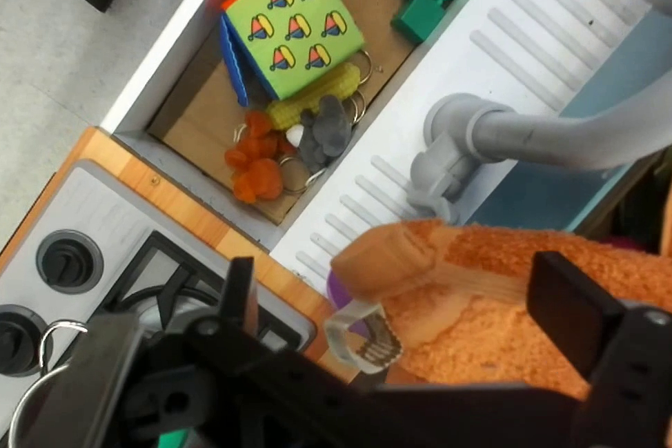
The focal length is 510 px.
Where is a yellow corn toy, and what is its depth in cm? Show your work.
Location: (316, 97)
Edge pixels: (270, 121), (360, 72)
Span in the image = sqrt((360 - 270)^2 + (121 - 72)^2) = 102 px
True span ≈ 8.2 cm
Distance = focal length * true span / span in the image = 510 * 8.2 / 102 = 41.0 cm
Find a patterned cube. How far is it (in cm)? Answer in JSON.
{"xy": [297, 36], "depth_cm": 35.6}
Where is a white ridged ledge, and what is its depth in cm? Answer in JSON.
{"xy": [398, 126], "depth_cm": 35.1}
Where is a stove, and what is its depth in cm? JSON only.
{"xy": [105, 206], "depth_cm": 35.2}
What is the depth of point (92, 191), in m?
0.35
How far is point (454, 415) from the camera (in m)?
0.09
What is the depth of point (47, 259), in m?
0.35
